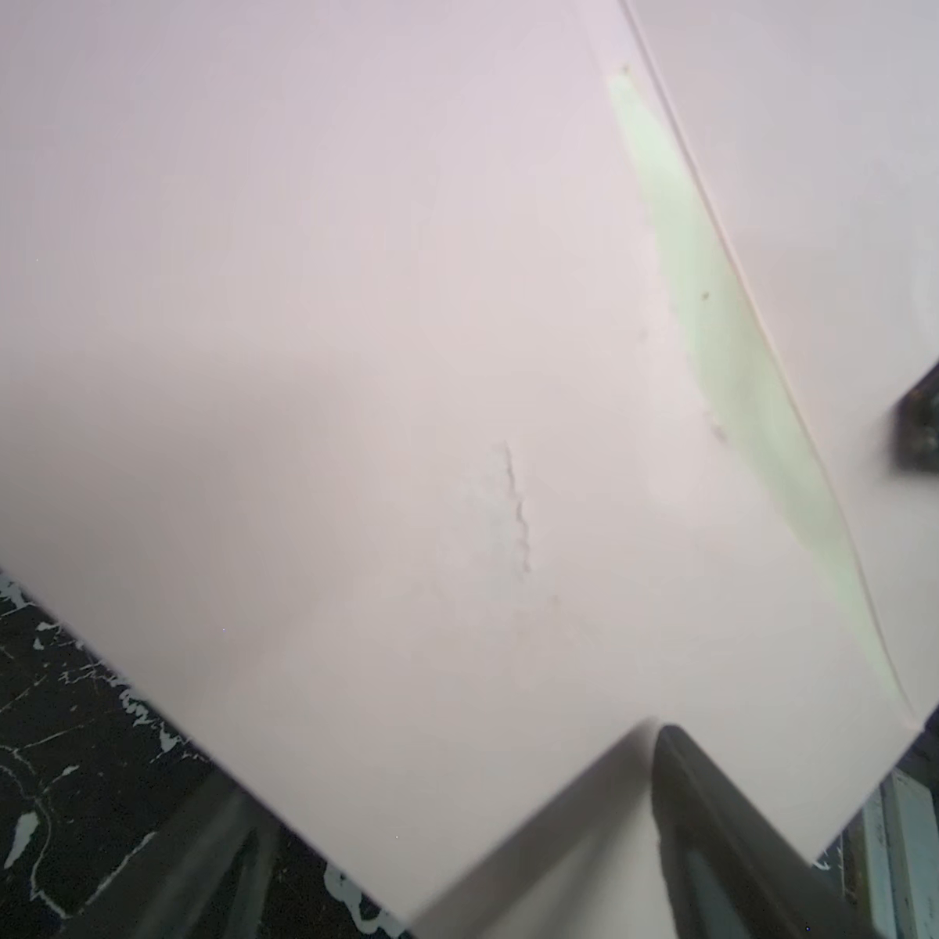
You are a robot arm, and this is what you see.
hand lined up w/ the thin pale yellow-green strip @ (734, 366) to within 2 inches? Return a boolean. false
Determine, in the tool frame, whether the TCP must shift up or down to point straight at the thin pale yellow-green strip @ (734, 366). up
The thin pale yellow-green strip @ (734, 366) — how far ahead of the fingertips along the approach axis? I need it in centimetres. ~1.5 centimetres
